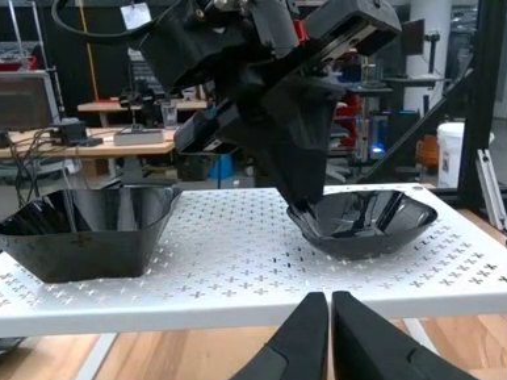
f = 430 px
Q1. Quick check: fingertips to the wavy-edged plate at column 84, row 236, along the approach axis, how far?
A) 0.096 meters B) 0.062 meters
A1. A)

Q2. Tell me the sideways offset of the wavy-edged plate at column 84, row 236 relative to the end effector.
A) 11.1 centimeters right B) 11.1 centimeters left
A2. B)

